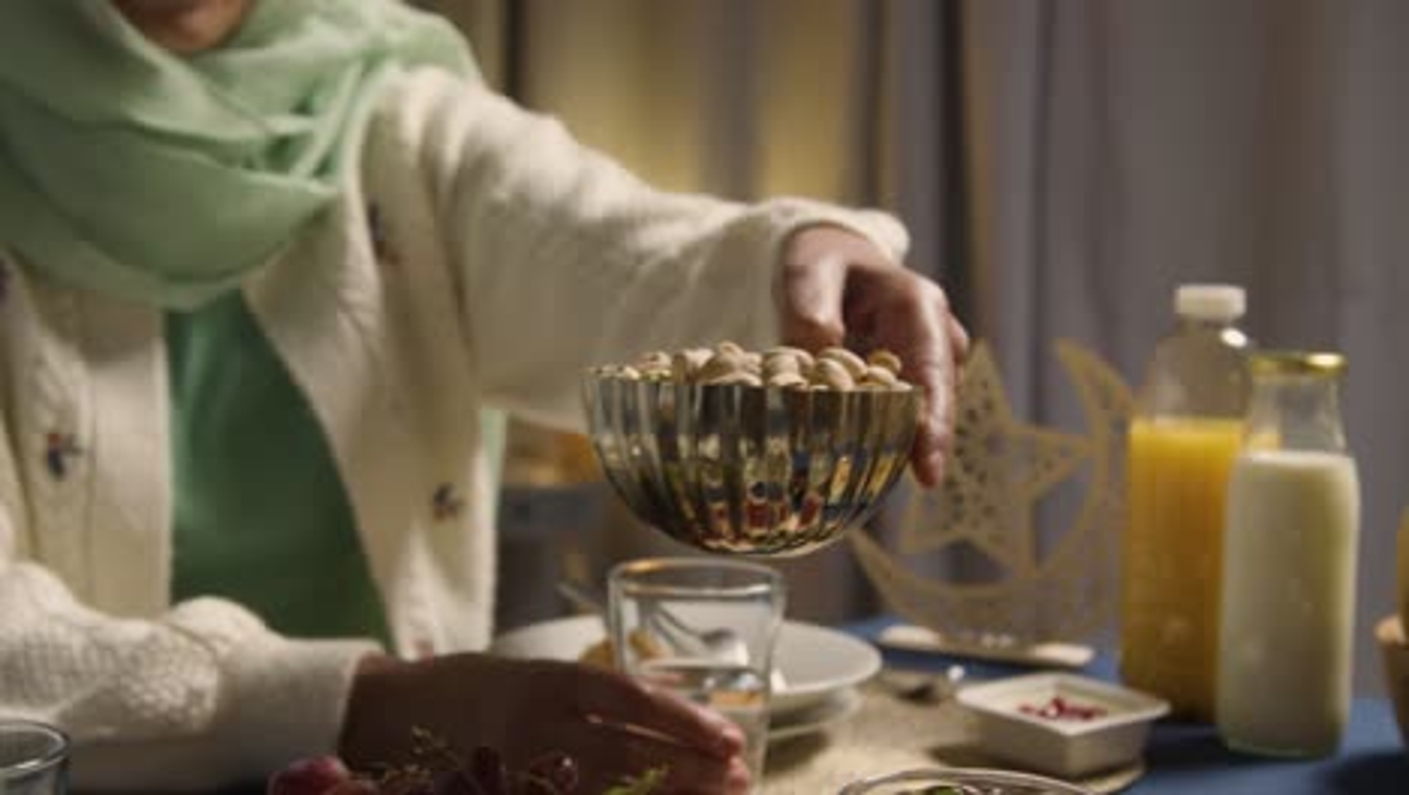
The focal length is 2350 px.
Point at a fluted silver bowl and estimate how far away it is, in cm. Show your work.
Pixel: (748, 459)
Opposite edges: (594, 447), (904, 468)
Span in the image = √((904 - 594)² + (468 - 447)²) = 311 px
Real span ≈ 12.1 cm
Distance = focal length · real span / span in the image = 2350 · 12.1 / 311 = 91.4 cm
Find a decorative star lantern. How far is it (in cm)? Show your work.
Pixel: (1013, 519)
Opposite edges: (943, 636), (1106, 365)
Span in the image = √((1106 - 943)² + (636 - 365)²) = 316 px
Real span ≈ 18.4 cm
Distance = focal length · real span / span in the image = 2350 · 18.4 / 316 = 136.8 cm
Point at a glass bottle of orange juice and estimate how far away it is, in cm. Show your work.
Pixel: (1181, 498)
Opposite edges: (1172, 709), (1205, 284)
Span in the image = √((1205 - 1172)² + (709 - 284)²) = 426 px
Real span ≈ 22.7 cm
Distance = focal length · real span / span in the image = 2350 · 22.7 / 426 = 125.2 cm
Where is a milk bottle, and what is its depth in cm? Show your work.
Pixel: (1290, 564)
Opposite edges: (1281, 754), (1299, 353)
Span in the image = √((1299 - 1281)² + (754 - 353)²) = 401 px
Real span ≈ 20.1 cm
Distance = focal length · real span / span in the image = 2350 · 20.1 / 401 = 117.8 cm
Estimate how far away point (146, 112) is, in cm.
133.0
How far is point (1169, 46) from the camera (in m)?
1.836
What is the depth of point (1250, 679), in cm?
118.1
